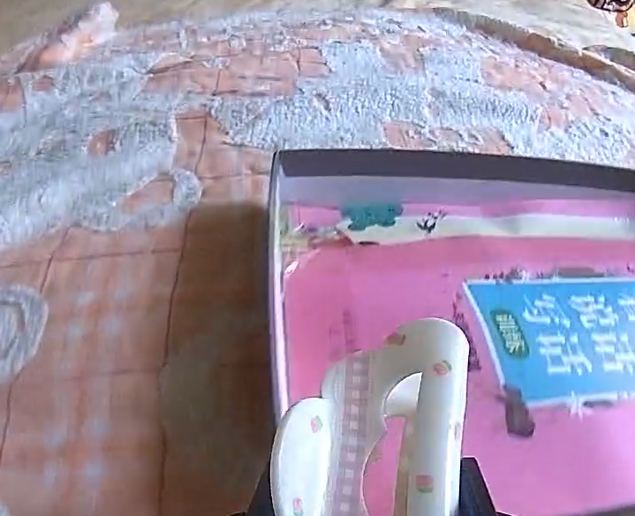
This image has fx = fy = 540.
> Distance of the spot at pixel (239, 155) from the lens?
14.9 inches.
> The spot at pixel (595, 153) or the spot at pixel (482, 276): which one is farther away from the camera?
The spot at pixel (595, 153).
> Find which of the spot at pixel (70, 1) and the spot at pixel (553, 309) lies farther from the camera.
The spot at pixel (70, 1).
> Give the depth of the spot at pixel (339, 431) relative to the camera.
4.2 inches.
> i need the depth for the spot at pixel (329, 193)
12.8 inches.
